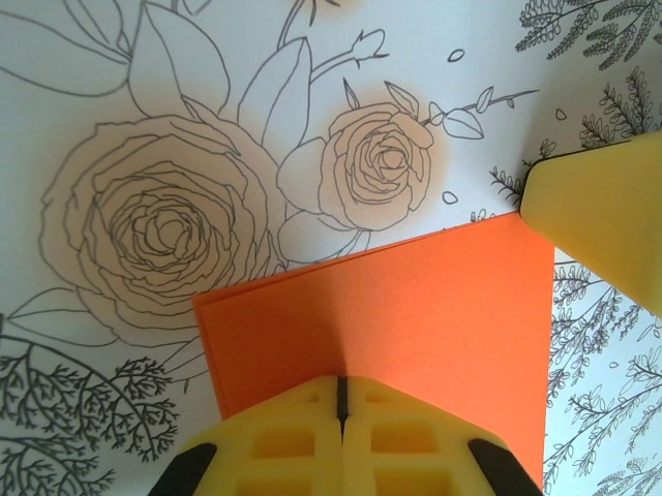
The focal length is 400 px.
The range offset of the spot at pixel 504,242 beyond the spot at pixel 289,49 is 3.4 cm.
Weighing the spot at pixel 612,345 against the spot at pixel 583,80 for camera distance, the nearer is the spot at pixel 583,80.
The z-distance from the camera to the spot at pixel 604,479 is 16.7 cm.
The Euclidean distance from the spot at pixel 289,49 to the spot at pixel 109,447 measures 8.1 cm.
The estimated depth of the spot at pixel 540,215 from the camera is 9.3 cm.
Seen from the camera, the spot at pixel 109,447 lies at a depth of 7.6 cm.
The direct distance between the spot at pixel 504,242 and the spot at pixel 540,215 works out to 1.3 cm.
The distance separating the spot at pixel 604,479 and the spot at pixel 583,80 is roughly 16.3 cm.
